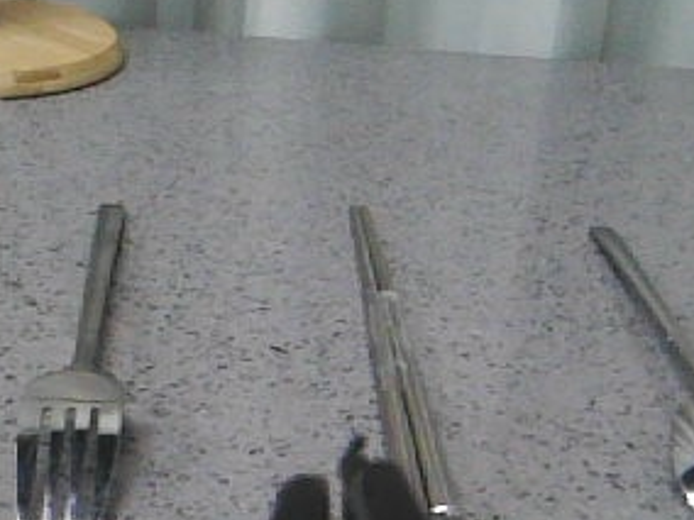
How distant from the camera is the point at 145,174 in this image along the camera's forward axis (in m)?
0.459

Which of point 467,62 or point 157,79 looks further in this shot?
point 467,62

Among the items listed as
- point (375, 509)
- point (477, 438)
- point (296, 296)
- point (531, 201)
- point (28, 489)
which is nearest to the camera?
point (375, 509)

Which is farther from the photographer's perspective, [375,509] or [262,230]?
[262,230]

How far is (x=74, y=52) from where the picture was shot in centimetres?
55.4

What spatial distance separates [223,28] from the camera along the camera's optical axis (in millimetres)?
675

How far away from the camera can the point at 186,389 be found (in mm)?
321

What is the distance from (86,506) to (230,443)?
0.144ft

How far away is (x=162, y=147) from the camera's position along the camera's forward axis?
1.595ft

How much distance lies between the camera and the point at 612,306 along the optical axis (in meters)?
0.392

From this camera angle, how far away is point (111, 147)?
48.1 centimetres

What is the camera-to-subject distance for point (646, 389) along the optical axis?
346mm

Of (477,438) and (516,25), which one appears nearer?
(477,438)

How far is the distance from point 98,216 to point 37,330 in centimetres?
8.0

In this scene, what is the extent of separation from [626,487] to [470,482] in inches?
1.55

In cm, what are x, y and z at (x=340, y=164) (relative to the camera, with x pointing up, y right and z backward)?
(3.9, -0.3, -48.9)

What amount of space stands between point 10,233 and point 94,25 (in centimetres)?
22.8

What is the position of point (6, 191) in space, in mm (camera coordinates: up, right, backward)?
(25, -122, -429)

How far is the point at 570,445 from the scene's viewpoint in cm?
31.5

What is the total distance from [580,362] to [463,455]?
0.066 meters

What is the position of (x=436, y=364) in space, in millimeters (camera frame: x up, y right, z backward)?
(-30, 26, -346)

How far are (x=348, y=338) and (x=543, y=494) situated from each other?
8.5 cm

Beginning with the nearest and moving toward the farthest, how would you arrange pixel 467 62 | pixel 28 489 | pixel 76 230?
pixel 28 489 → pixel 76 230 → pixel 467 62
